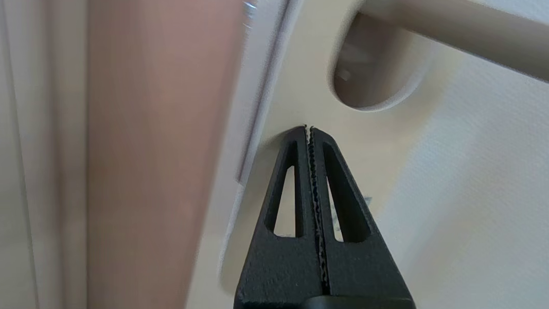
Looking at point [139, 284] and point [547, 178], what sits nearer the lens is point [547, 178].
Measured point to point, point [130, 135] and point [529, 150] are forty-five centimetres apart.
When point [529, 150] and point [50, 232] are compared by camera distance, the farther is point [50, 232].
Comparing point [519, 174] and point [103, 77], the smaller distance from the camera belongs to point [519, 174].
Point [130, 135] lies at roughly forty-seven centimetres from the camera.
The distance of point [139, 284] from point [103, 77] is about thirty-five centimetres.
